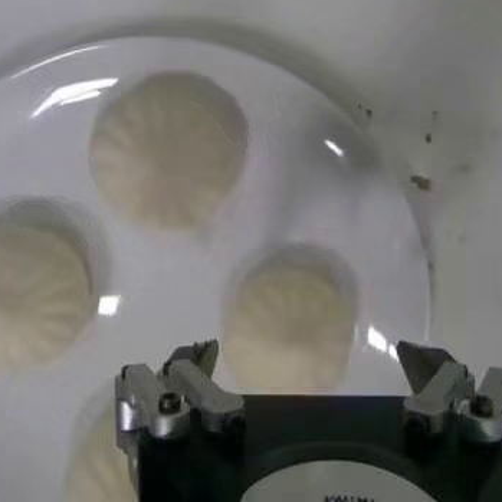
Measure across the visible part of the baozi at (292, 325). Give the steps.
True size ≈ 8.2 cm
Edges: (226, 325), (353, 325)
Size in pixels = 353 - 226 = 127 px
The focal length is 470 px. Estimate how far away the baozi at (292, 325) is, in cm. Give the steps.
Distance = focal length · true size / size in pixels = 470 · 8.2 / 127 = 30.3 cm
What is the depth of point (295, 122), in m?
0.279
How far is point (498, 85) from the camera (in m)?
0.319
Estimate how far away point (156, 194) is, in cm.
28.2
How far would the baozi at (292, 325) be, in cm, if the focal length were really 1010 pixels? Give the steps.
Distance = focal length · true size / size in pixels = 1010 · 8.2 / 127 = 65.2 cm
